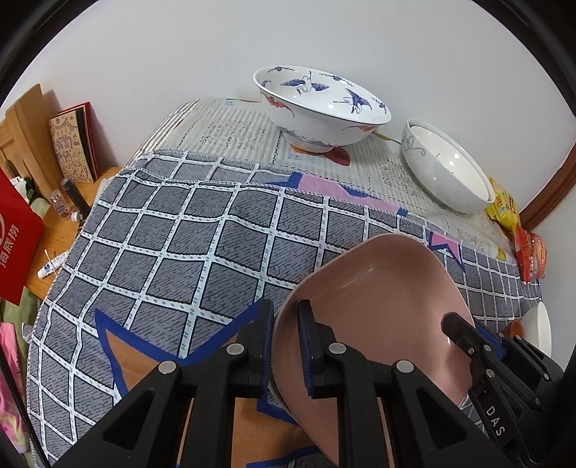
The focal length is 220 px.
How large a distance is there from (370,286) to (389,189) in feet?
0.59

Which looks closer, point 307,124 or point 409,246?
point 409,246

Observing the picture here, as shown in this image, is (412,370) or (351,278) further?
(351,278)

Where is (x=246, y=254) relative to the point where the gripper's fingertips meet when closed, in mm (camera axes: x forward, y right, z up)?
(36, -28, 32)

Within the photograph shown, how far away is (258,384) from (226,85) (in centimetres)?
41.7

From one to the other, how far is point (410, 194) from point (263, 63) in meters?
0.31

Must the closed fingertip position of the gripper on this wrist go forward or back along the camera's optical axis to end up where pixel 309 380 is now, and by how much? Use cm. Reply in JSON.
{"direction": "back", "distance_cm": 6.2}

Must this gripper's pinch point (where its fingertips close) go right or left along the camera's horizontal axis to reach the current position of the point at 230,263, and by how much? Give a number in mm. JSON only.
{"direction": "left", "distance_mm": 38}

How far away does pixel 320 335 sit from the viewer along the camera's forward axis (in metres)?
0.09

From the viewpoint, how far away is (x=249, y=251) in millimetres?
170

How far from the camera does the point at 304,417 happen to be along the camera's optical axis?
3.54 inches

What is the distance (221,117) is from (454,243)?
377 mm

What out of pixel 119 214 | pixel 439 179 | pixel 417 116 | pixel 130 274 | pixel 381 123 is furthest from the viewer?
pixel 417 116

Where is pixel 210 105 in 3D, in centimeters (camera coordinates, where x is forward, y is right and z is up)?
(29.5, -12.2, 24.0)

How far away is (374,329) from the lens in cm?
13.7

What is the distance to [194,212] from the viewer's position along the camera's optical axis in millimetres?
181

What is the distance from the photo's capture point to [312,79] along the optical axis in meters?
0.27

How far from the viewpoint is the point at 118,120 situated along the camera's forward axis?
0.33m

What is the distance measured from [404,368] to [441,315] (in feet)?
0.35

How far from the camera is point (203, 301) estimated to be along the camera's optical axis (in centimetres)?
13.7

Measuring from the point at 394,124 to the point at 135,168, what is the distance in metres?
0.42

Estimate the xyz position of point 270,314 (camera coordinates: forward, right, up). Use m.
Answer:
(0.105, -0.007, -0.031)

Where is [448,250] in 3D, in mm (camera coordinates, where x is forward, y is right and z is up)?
(227, 210, 0)

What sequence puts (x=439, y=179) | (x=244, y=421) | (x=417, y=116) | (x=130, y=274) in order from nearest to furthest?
1. (x=244, y=421)
2. (x=130, y=274)
3. (x=439, y=179)
4. (x=417, y=116)

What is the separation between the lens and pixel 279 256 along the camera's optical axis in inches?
6.96

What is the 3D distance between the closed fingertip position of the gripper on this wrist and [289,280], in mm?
43

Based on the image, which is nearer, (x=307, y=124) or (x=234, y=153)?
(x=307, y=124)
